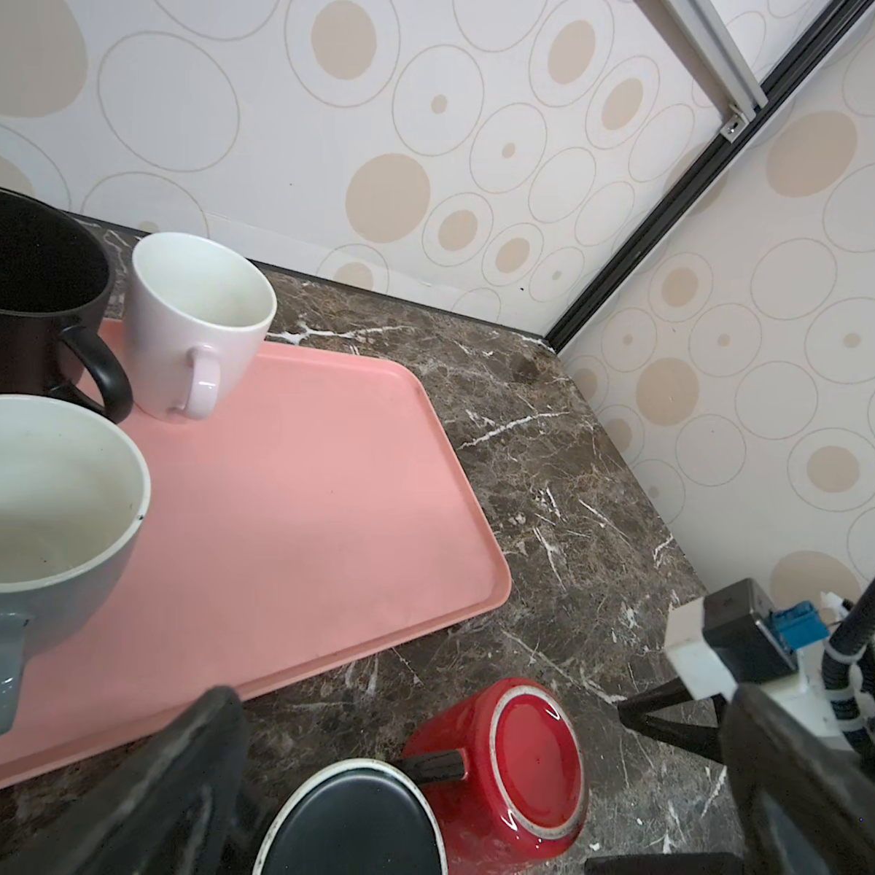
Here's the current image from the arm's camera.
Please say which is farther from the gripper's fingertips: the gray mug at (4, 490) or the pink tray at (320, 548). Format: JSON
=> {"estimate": "pink tray"}
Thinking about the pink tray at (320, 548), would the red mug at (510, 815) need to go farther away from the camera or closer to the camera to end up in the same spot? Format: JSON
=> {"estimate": "farther"}
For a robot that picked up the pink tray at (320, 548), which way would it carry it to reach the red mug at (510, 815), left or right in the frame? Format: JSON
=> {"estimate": "right"}
